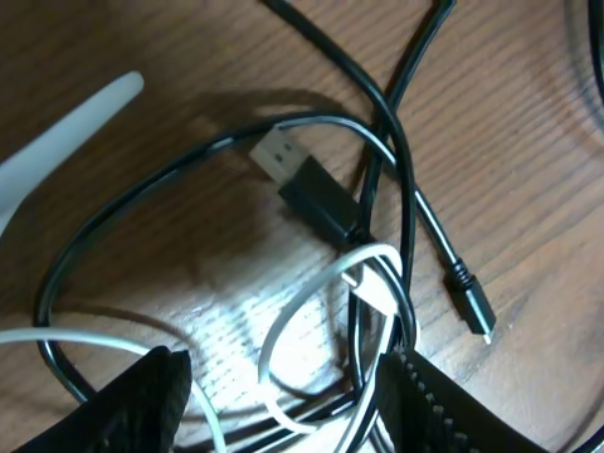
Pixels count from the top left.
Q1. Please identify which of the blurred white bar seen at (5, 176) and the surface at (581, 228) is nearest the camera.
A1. the blurred white bar seen at (5, 176)

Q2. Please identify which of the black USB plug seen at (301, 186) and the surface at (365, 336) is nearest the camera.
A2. the black USB plug seen at (301, 186)

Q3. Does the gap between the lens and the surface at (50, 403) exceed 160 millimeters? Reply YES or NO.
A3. NO

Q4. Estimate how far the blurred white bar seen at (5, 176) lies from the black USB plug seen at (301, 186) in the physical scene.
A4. approximately 8.0 centimeters

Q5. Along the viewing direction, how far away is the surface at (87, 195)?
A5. approximately 11.4 centimeters

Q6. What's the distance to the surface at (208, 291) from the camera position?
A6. approximately 12.9 centimeters

